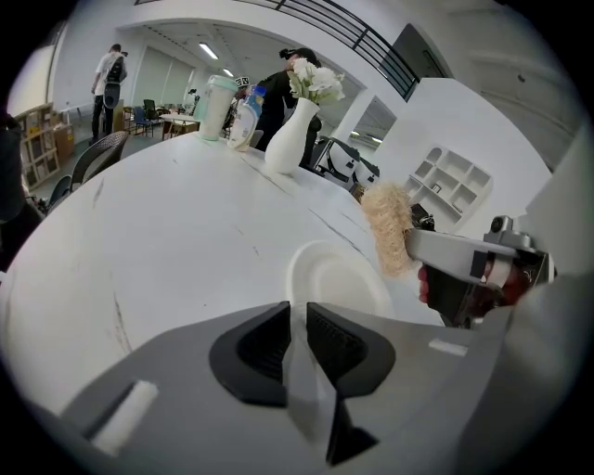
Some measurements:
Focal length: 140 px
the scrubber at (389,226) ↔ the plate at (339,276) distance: 10.0 cm.
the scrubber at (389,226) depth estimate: 10.4 cm.
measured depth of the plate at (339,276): 18.0 cm.
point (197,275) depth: 9.9 cm.
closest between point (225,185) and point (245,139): Point (225,185).
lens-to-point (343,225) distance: 31.3 cm.
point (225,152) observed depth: 32.4 cm.
